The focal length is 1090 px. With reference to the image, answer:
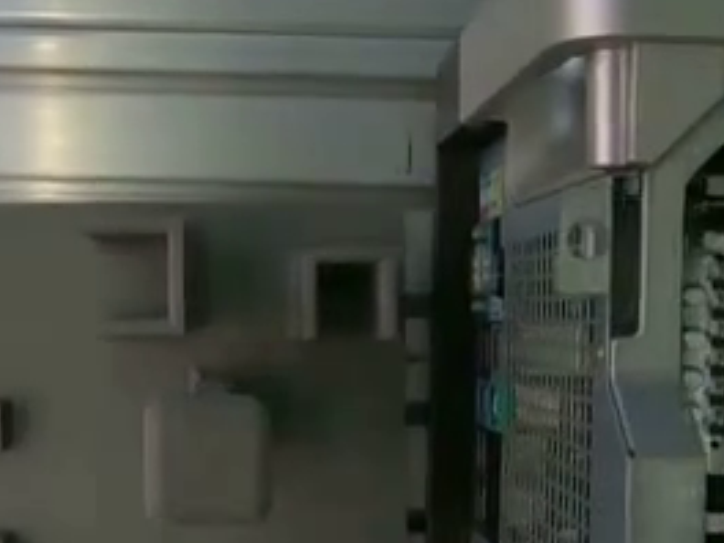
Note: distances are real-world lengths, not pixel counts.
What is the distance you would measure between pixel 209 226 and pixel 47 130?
0.07 metres

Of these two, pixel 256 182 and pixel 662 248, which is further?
pixel 256 182

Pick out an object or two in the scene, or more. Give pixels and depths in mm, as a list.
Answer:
- grey fixture plate [80,467]: 380 mm

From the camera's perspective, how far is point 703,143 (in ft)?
0.84

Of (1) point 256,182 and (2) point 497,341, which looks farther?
(1) point 256,182

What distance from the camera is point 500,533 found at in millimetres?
346

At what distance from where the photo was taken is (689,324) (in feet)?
1.29

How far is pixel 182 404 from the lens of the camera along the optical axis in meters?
0.25

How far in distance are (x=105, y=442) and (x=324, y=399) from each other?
0.08 metres

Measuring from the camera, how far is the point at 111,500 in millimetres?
381

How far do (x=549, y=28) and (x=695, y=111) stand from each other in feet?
0.12

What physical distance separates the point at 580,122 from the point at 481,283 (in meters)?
0.11

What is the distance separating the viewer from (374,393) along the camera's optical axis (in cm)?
39.5

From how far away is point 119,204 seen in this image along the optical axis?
38.8 centimetres

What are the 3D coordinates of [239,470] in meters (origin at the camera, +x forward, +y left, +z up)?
(0.249, 0.028, -0.046)

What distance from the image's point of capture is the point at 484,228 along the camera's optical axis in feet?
1.23

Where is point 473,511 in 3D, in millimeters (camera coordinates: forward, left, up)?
(384, -39, -84)

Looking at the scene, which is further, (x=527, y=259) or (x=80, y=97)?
(x=80, y=97)
